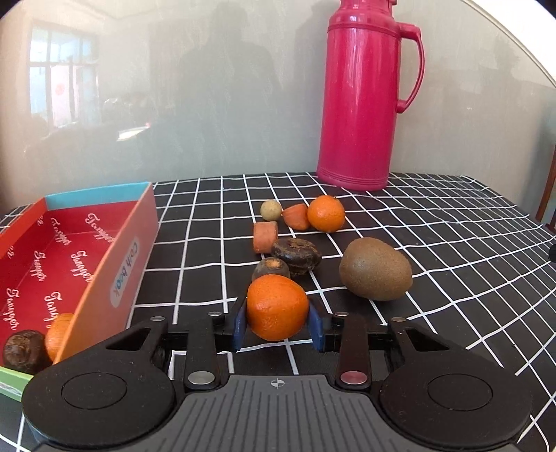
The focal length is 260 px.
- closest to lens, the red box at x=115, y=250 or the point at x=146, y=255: The red box at x=115, y=250
